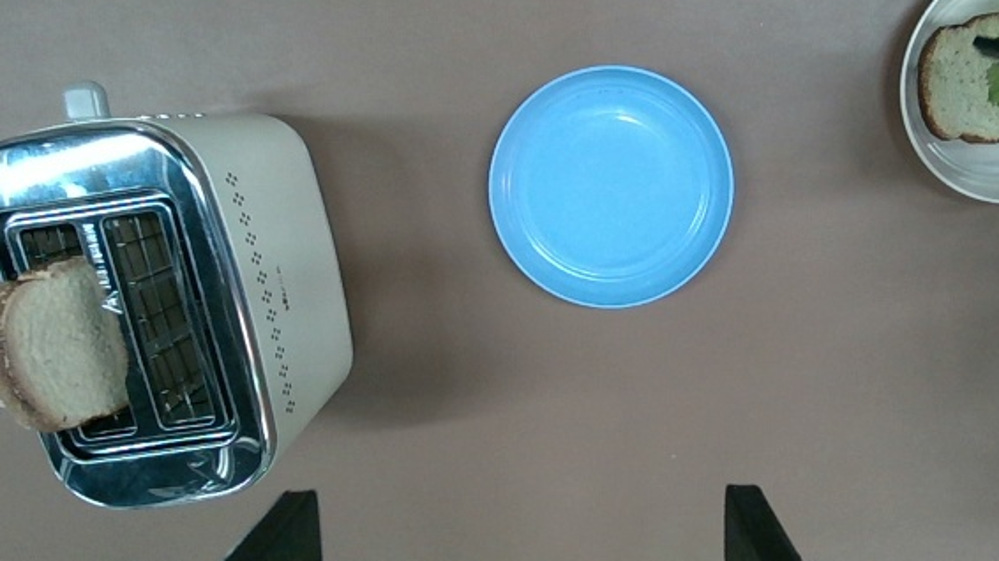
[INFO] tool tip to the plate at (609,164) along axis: 0.415 m
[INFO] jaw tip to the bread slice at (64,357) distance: 0.382 m
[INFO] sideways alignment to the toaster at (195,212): left by 0.215 m
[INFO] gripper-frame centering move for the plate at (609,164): right by 0.042 m / up by 0.090 m
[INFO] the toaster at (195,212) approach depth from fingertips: 0.248 m
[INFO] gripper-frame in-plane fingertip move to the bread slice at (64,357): left by 0.295 m / down by 0.028 m
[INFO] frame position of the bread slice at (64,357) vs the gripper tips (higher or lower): higher
